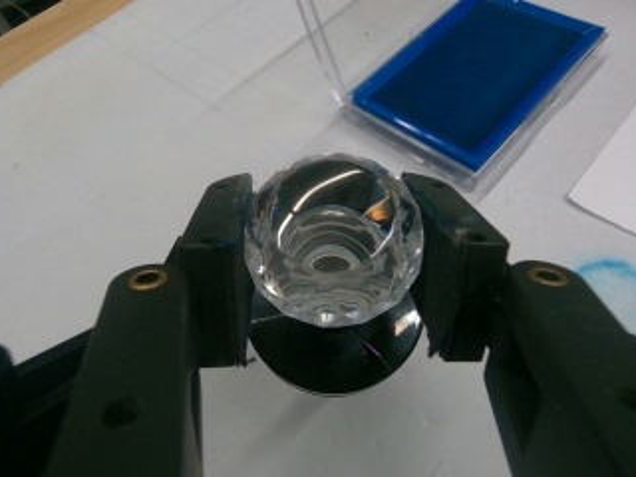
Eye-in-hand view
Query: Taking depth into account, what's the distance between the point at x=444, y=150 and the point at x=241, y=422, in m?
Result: About 0.158 m, straight-line.
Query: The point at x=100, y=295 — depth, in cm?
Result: Close to 20.7 cm.
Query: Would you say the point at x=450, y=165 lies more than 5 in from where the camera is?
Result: Yes.
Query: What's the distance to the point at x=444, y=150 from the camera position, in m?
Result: The point at x=444, y=150 sits about 0.219 m away.
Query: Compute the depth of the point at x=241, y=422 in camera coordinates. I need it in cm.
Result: Looks like 17.3 cm.
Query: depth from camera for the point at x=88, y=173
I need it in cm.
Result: Looks like 24.9 cm.
